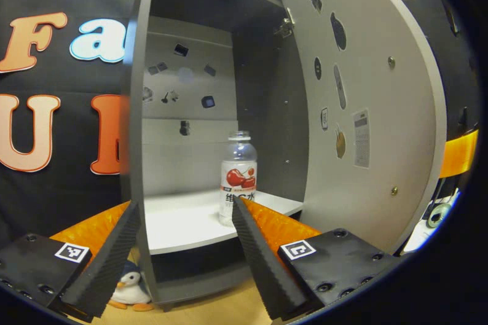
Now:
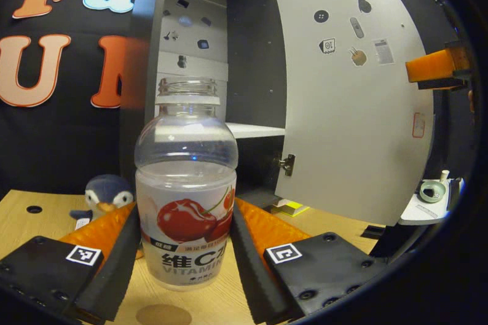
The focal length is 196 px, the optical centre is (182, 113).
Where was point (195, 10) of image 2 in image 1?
[196, 57]
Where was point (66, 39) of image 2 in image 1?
[55, 101]
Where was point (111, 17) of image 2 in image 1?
[102, 69]
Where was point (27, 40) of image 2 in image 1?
[15, 101]
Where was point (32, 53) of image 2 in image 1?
[23, 116]
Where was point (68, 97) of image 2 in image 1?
[66, 164]
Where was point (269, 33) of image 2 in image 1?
[286, 87]
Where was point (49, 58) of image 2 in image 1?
[40, 122]
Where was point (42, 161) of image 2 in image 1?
[49, 222]
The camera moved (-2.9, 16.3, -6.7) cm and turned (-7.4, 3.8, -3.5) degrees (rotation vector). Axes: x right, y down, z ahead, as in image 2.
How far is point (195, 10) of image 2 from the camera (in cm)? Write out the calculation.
In image 1: (196, 57)
Lens distortion: too large to triangulate
Depth ≈ 67.6 cm
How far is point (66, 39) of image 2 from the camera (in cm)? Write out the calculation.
In image 1: (55, 101)
Lens distortion: too large to triangulate
Depth ≈ 59.3 cm
